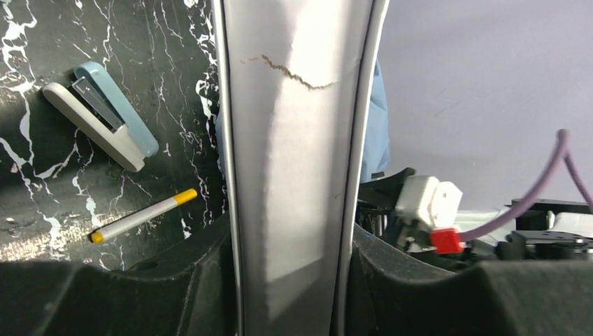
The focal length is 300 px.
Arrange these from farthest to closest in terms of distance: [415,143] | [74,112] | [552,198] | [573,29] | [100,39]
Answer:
1. [415,143]
2. [552,198]
3. [573,29]
4. [100,39]
5. [74,112]

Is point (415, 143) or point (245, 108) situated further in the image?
point (415, 143)

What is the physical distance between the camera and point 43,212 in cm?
26.3

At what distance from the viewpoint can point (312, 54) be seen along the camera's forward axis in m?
0.067

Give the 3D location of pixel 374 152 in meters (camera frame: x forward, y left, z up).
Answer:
(0.547, -0.151, 0.033)

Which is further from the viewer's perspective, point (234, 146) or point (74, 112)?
point (74, 112)

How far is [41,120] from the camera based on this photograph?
10.34 inches

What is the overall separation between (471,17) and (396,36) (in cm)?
17.1

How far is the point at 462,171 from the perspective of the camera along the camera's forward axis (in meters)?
0.752

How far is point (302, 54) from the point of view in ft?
0.217

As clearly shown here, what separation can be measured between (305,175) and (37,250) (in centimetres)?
29.7

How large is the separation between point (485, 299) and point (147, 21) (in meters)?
0.404

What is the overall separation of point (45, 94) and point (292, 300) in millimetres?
290

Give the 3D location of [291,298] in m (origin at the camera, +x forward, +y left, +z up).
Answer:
(0.091, 0.000, -0.039)

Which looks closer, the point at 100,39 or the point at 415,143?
the point at 100,39

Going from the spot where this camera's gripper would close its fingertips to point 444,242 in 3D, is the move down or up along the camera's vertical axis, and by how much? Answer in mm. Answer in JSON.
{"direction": "down", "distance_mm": 42}

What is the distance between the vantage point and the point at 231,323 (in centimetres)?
10.0

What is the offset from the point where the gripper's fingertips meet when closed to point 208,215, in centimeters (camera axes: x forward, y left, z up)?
(27.1, 11.3, -4.4)

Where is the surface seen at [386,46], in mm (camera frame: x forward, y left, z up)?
(799, -253, 331)

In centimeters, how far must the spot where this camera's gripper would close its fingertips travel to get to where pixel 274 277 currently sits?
6.3

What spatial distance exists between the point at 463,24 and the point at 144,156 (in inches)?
29.15

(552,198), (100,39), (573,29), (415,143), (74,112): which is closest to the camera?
(74,112)

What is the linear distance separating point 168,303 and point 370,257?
4.9 cm

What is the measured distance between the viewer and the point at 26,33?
0.837 feet

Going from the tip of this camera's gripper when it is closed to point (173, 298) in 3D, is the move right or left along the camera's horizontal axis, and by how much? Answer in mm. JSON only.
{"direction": "left", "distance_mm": 18}

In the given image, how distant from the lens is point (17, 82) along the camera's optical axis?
0.821ft

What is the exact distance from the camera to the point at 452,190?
26.2 centimetres
